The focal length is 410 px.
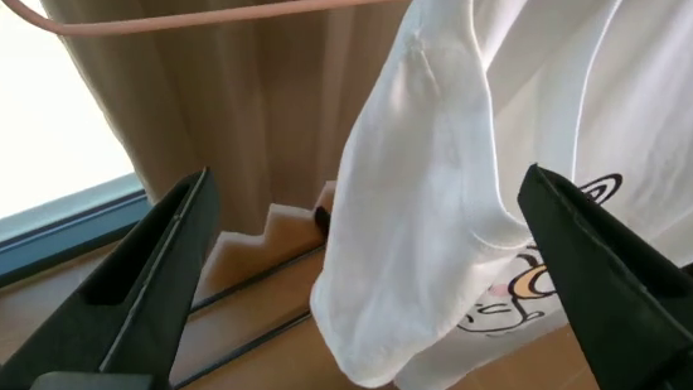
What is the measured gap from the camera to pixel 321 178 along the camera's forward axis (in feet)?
3.843

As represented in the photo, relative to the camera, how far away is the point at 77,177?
1.185 meters

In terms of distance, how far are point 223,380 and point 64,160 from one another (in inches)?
29.22

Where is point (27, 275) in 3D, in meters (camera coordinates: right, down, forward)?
(-0.898, 0.227, 1.137)

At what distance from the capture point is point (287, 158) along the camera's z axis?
1085 millimetres

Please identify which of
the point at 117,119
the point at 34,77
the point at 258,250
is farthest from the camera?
the point at 258,250

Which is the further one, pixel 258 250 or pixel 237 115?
pixel 258 250

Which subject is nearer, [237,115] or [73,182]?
[237,115]

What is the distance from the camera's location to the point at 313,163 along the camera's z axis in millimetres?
1108

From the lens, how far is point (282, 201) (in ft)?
4.078

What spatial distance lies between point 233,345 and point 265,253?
0.918 feet

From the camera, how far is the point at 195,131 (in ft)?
2.833

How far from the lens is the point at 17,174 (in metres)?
1.083

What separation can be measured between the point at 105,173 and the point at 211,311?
53.2 centimetres

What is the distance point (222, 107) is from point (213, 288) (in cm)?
58.4

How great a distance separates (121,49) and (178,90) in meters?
0.138

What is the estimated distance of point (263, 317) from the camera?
1.138 metres

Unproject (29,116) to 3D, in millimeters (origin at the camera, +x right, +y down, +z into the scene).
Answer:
(-771, -190, 987)

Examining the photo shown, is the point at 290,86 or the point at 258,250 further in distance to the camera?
the point at 258,250

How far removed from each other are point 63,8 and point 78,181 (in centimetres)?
79.9

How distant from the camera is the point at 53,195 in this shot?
118.8cm

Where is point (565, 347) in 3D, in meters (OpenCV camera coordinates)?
(0.629, 0.439, 1.181)

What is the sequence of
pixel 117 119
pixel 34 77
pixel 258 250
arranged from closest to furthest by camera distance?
pixel 117 119 → pixel 34 77 → pixel 258 250
